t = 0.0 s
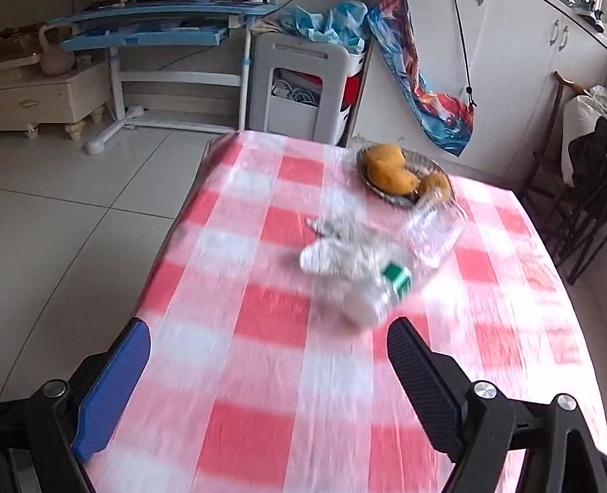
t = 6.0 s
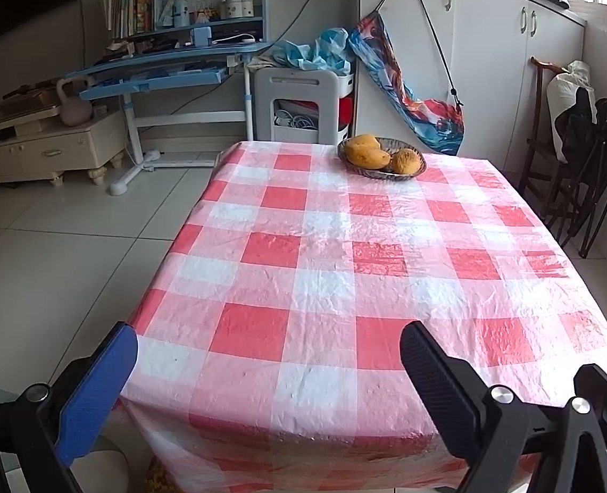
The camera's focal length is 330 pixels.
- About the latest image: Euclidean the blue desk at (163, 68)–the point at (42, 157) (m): 0.883
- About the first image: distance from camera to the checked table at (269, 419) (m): 0.201
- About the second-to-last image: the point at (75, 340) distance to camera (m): 0.588
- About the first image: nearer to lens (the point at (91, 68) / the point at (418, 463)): point at (418, 463)
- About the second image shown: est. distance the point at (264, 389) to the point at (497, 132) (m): 1.551
